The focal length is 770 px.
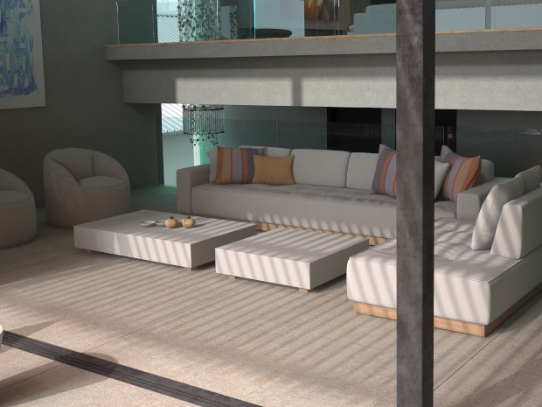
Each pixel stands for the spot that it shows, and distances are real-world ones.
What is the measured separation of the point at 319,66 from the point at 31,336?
15.5ft

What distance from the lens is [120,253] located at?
270 inches

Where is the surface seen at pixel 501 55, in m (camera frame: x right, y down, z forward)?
(2.21, -1.42, 7.32)

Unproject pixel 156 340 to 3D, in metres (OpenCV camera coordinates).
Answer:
(-0.71, 0.86, 4.90)

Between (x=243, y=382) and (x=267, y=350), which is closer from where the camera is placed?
(x=243, y=382)

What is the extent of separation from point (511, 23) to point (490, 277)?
3324 millimetres

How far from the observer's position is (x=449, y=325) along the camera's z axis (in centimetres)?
489

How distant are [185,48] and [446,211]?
13.5 feet

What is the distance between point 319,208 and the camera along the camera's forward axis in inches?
291

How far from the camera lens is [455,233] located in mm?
5783

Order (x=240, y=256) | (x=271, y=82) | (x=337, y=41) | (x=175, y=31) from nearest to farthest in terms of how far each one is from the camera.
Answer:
(x=240, y=256)
(x=337, y=41)
(x=271, y=82)
(x=175, y=31)

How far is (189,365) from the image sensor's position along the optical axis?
4491 millimetres

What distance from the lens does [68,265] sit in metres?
6.76

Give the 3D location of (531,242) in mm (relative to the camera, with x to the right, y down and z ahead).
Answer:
(1777, 262, 5264)

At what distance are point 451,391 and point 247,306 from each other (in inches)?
72.7

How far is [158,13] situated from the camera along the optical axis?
969 cm

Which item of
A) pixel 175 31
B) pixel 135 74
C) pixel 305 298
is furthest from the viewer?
pixel 135 74

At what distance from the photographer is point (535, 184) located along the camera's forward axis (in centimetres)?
568

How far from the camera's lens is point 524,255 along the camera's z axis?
521cm

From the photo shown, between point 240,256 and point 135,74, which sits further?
point 135,74

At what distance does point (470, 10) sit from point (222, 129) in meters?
3.91

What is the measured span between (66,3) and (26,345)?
5804mm

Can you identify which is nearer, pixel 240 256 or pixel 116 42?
pixel 240 256
